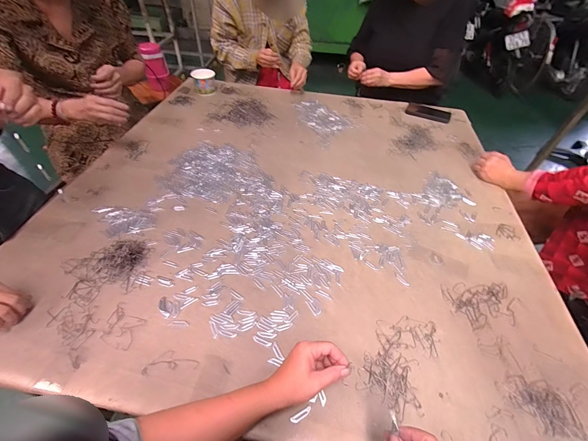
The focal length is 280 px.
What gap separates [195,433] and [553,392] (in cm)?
57.1

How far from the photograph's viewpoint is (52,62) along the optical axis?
876mm

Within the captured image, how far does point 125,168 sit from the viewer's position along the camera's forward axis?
819mm

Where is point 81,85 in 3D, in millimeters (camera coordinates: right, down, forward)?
(-737, -468, 960)

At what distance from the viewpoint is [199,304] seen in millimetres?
541

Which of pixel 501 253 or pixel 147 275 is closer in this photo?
pixel 147 275

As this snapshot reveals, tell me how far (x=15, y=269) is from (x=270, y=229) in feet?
1.768

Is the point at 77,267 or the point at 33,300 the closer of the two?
the point at 33,300

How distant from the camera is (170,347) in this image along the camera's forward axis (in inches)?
18.94

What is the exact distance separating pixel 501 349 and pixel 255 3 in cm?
151.2

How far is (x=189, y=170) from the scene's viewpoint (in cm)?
81.7

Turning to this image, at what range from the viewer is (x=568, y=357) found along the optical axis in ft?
1.649

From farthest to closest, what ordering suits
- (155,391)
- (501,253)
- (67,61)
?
1. (67,61)
2. (501,253)
3. (155,391)

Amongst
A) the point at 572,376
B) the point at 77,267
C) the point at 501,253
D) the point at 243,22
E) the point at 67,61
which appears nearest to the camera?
the point at 572,376

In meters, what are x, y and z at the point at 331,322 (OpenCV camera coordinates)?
(0.072, 0.194, 0.528)

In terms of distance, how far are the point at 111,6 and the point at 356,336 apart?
1.244 metres

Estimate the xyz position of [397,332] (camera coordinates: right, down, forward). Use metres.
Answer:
(0.194, 0.211, 0.522)

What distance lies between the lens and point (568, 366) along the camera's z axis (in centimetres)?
49.3

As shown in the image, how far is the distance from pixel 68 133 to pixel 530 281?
4.683 feet

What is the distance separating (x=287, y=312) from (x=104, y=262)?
1.305 ft

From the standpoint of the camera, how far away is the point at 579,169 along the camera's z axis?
0.655m

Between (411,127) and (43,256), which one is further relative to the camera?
(411,127)

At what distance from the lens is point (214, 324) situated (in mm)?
515
